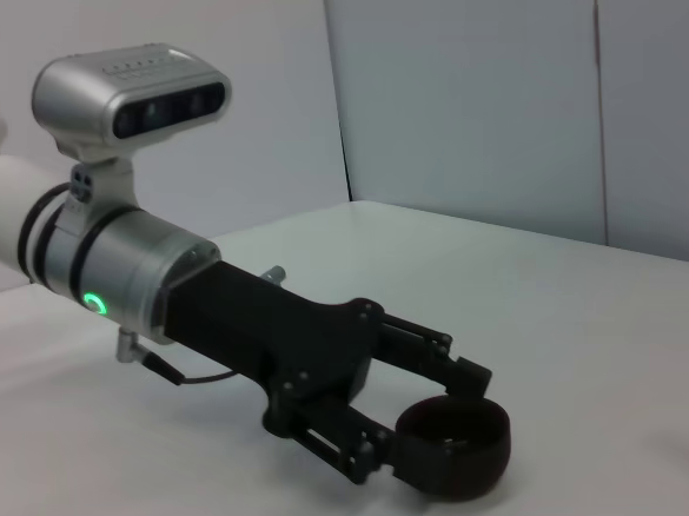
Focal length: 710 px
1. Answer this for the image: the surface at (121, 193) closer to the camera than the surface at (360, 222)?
yep
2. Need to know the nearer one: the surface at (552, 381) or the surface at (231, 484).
the surface at (231, 484)
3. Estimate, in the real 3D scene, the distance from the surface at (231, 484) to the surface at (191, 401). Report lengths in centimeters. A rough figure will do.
10 cm
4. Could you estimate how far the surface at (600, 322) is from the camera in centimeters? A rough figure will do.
48 cm
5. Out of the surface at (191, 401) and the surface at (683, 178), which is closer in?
the surface at (191, 401)
